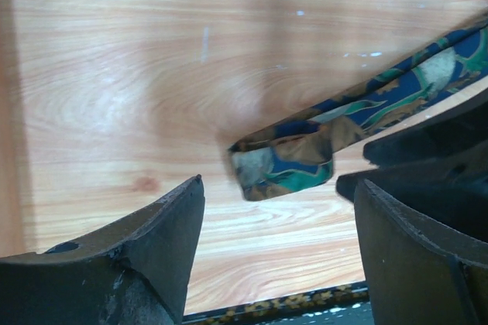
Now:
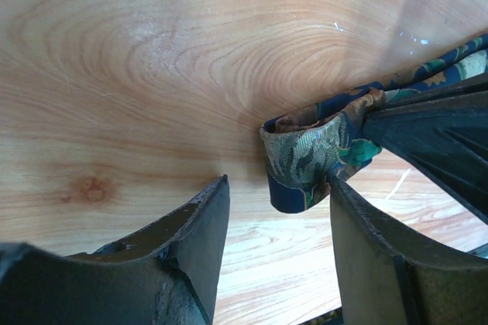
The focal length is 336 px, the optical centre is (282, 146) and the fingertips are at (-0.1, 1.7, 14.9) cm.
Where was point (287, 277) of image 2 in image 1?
[297, 246]
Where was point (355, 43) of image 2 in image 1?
[301, 73]
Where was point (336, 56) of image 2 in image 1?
[286, 85]
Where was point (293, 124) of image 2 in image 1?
[254, 141]
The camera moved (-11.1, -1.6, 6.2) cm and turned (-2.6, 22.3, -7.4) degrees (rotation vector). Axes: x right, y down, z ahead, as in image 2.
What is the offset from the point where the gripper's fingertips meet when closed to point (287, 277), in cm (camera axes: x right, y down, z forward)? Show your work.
In image 1: (297, 246)
Lens distortion: small
Corrected for the turn = (297, 246) rotated by (2.6, -22.3, 7.4) degrees = (149, 228)
Shift in x = 149 − 287 = -138 px
Pixels from centre = 149 − 282 = -133 px
Depth = (focal length × move right − pixels from centre × move ahead) ÷ shift = (336 × (-11.1) − (-133) × 6.2) ÷ (-138) = (-3729.6 − (-824.6)) ÷ (-138) = -2905 ÷ (-138) = 21.1 cm
Right of the camera = (x − centre x) × depth ÷ focal length = (287 − 282) × 21.1 ÷ 336 = 0.3 cm
Down from the camera = (y − centre y) × depth ÷ focal length = (277 − 146) × 21.1 ÷ 336 = 8.2 cm
From the fingertips = (right, down, depth) − fingertips = (0.3, 8.2, 21.1) − (-0.1, 1.7, 14.9) = (0.4, 6.5, 6.2) cm
Is that point where the fingertips would close? no
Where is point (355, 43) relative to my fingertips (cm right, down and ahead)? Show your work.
In image 1: (301, 73)
Lens distortion: small
Corrected for the turn = (301, 73) rotated by (2.6, -22.3, 7.4) degrees = (177, 47)
Shift in x = 177 − 355 = -178 px
Pixels from centre = 177 − 282 = -105 px
Depth = (focal length × move right − pixels from centre × move ahead) ÷ shift = (336 × (-11.1) − (-105) × 6.2) ÷ (-178) = (-3729.6 − (-651)) ÷ (-178) = -3078.6 ÷ (-178) = 17.3 cm
Right of the camera = (x − centre x) × depth ÷ focal length = (355 − 282) × 17.3 ÷ 336 = 3.8 cm
Down from the camera = (y − centre y) × depth ÷ focal length = (43 − 146) × 17.3 ÷ 336 = -5.3 cm
From the fingertips = (right, down, depth) − fingertips = (3.8, -5.3, 17.3) − (-0.1, 1.7, 14.9) = (3.9, -7.0, 2.4) cm
Is that point where the fingertips would close? no
